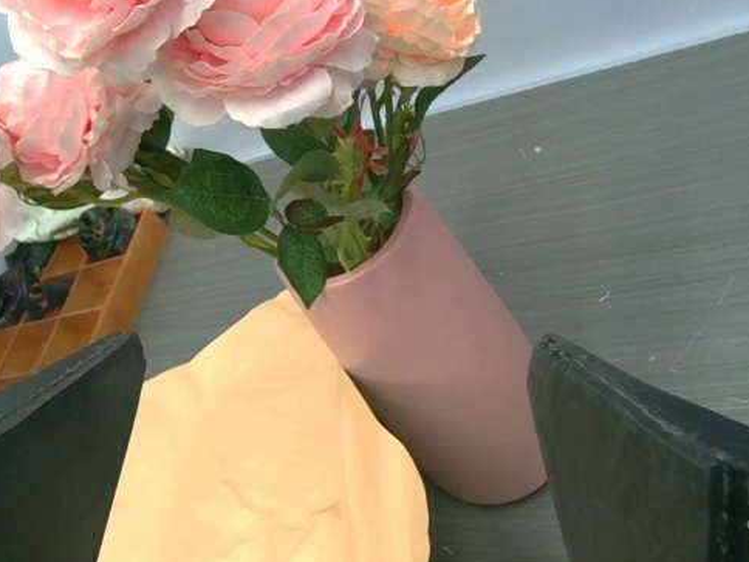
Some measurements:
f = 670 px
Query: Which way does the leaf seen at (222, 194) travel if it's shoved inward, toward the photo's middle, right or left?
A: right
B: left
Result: A
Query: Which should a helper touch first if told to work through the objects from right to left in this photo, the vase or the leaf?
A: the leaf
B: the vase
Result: B
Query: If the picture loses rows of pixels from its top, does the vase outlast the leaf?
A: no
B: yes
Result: B
